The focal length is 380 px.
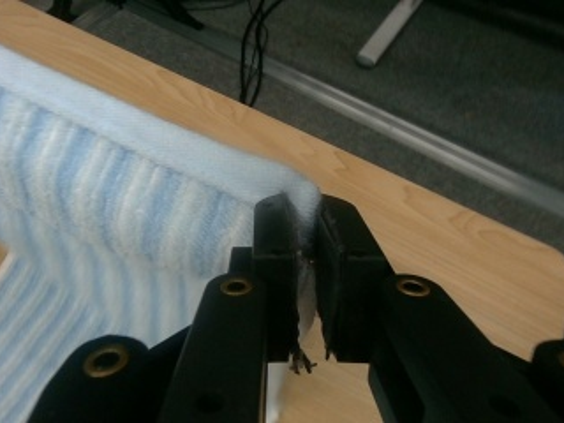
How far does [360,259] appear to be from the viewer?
0.248ft

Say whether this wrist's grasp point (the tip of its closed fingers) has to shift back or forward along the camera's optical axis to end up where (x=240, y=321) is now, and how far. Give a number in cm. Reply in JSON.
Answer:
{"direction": "back", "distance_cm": 5.0}

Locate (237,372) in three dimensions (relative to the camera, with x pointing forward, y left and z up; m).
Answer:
(0.053, 0.006, -0.022)

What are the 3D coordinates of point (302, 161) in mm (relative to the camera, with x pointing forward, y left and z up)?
(411, -21, 54)

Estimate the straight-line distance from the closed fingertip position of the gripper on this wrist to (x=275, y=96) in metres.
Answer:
1.243

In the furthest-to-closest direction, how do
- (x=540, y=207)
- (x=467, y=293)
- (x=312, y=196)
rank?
(x=540, y=207)
(x=467, y=293)
(x=312, y=196)

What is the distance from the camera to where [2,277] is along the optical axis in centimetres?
32.3

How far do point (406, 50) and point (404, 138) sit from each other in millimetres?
413

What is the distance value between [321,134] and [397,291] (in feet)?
3.893

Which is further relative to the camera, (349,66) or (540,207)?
(349,66)

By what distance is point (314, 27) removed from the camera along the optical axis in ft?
4.794

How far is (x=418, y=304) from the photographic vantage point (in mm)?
68

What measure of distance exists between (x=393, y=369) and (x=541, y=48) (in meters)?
1.818

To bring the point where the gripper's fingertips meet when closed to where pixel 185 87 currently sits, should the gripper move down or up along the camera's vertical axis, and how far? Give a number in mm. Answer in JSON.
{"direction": "up", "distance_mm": 153}

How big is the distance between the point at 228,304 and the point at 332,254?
0.027m

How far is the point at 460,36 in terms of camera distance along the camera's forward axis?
58.35 inches

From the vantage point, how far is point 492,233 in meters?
0.386

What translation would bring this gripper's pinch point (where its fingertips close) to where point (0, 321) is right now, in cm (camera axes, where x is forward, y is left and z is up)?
(19.4, 23.8, -8.6)

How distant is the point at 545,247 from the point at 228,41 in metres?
1.294

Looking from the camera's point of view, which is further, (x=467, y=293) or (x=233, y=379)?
(x=467, y=293)

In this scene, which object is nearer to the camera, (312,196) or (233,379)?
(233,379)

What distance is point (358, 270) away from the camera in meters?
0.076

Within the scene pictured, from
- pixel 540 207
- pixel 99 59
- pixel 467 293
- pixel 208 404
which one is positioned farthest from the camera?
pixel 540 207

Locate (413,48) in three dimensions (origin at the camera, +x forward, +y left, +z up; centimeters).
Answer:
(143.2, -48.3, 60.2)

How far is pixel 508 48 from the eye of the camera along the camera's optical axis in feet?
4.810

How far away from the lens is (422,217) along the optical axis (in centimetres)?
38.9

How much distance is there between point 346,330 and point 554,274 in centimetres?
38.1
